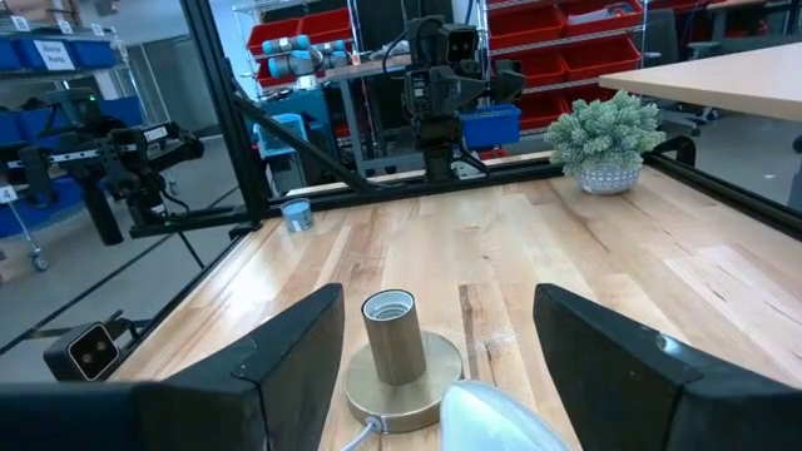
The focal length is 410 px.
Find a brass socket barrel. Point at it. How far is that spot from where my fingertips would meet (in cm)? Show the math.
Where the fingertips would meet: pixel (443, 299), depth ≈ 10.9 cm
Brass socket barrel: pixel (389, 307), depth ≈ 30.0 cm
Ahead = object depth - fingertip depth = 30.0 - 10.9 = 19.1 cm
Right of the fingertips ≈ -2.1 cm
Down from the fingertips ≈ 3.8 cm
Total distance = sqrt(ahead^2 + right^2 + down^2) = sqrt(19.1^2 + (-2.1)^2 + 3.8^2) = 19.6 cm
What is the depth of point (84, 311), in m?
1.911
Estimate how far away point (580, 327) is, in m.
0.084
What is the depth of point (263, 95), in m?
2.462
